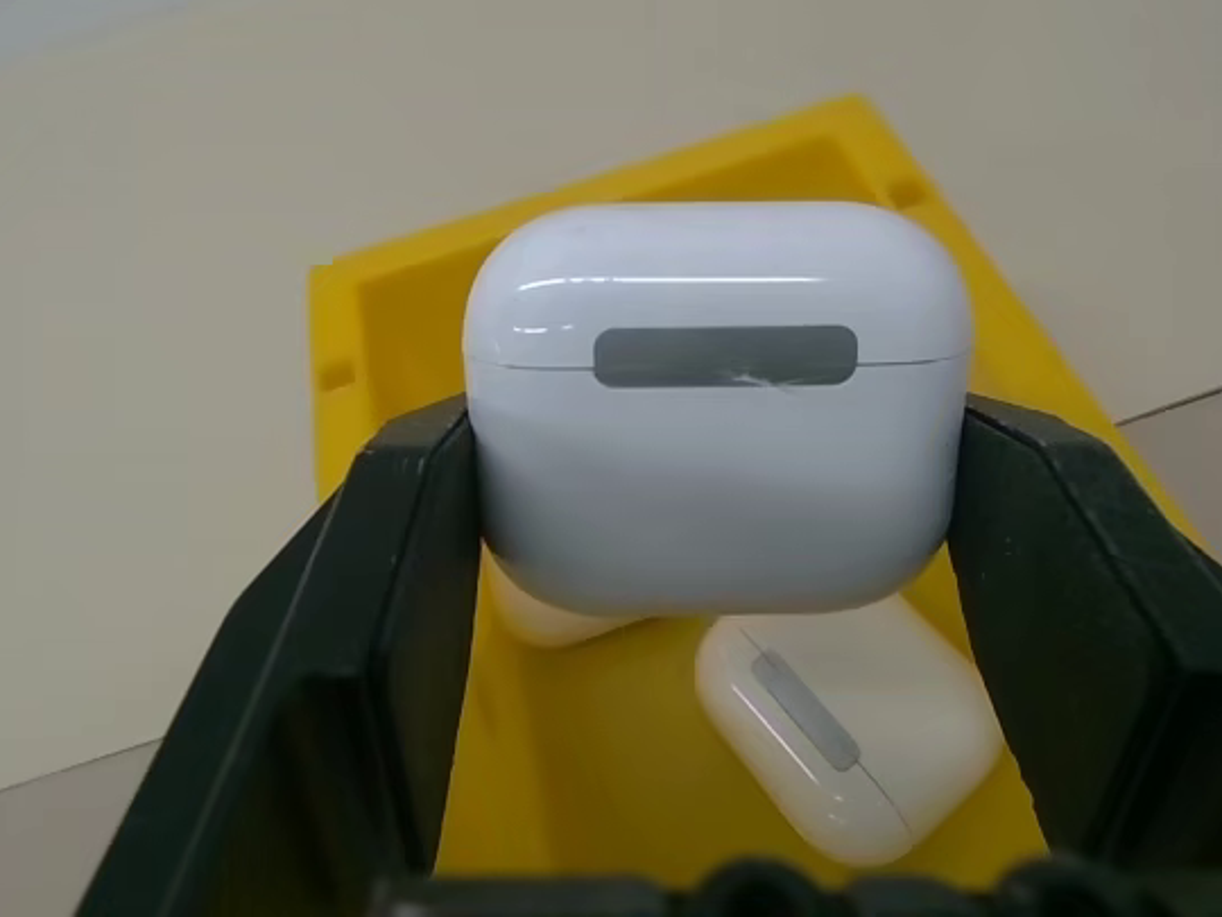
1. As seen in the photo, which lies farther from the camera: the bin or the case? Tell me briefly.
Farther: the bin
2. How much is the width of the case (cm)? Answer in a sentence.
It measures about 4.7 cm.
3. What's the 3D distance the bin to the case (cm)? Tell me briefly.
Approximately 11.8 cm.
